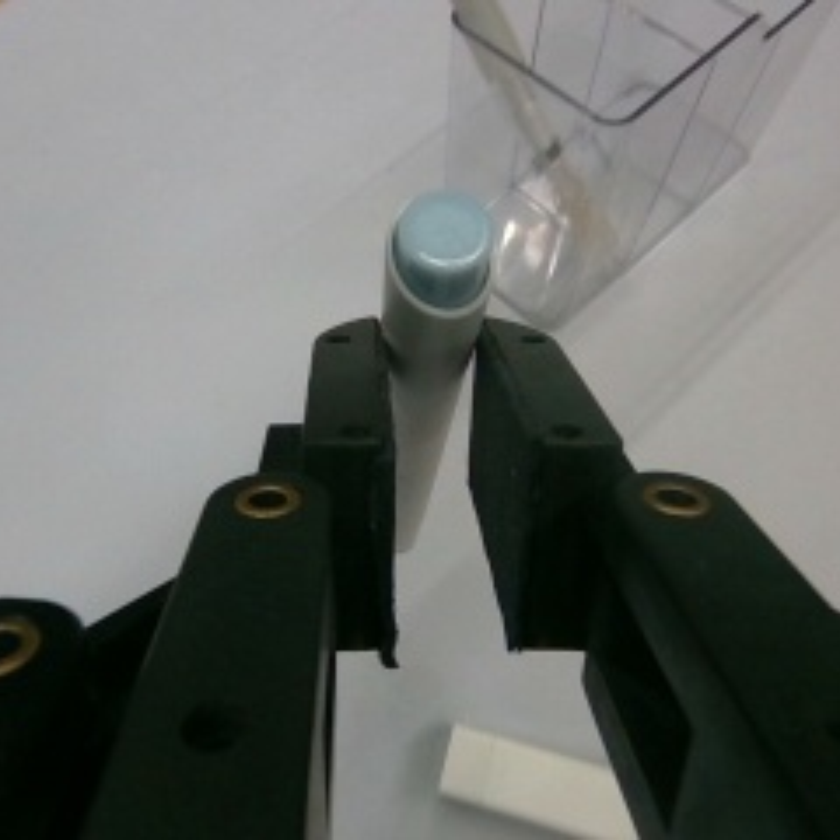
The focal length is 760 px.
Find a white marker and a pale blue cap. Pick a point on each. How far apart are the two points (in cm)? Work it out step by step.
White marker: at (435, 278), depth ≈ 9.8 cm
Pale blue cap: at (442, 229), depth ≈ 9.9 cm
Gap across the image ≈ 0.7 cm
Depth gap = 9.9 - 9.8 = 0.1 cm
Straight-line distance = √(gap across the image² + depth gap²) = √(0.7² + 0.1²) = 0.7 cm
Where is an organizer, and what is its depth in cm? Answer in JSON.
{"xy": [617, 166], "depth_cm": 20.9}
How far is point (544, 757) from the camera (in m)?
0.207
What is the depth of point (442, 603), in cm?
24.4
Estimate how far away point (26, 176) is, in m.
0.329
